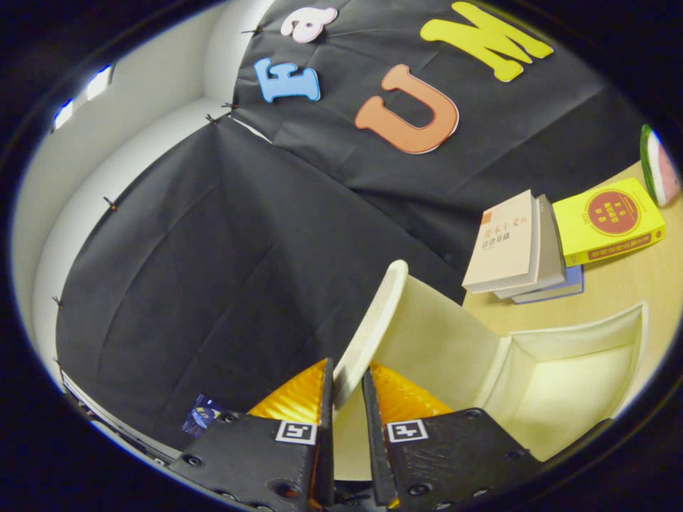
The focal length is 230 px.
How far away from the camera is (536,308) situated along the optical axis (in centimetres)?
33.1

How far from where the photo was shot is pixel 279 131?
93.3 cm

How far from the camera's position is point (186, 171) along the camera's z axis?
88.1cm

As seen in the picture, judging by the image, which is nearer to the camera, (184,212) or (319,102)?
(319,102)

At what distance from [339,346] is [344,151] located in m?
0.912

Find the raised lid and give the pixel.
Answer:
(376,319)

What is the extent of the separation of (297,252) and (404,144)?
627 mm

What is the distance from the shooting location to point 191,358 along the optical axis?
26.61 inches

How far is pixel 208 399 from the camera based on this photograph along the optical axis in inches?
24.15

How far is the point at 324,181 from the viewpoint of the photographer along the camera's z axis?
0.935m

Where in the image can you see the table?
[632, 285]

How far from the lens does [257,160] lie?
0.957 m

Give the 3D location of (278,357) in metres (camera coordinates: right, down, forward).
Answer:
(-0.256, 0.460, 0.807)

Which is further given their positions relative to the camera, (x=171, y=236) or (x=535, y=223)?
(x=171, y=236)

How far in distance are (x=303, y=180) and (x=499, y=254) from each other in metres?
0.821

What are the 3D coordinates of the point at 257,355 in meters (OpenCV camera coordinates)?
(-0.339, 0.448, 0.781)

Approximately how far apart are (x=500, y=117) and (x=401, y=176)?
45.4cm

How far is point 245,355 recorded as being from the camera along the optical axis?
768 mm

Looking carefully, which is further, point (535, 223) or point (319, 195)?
point (319, 195)
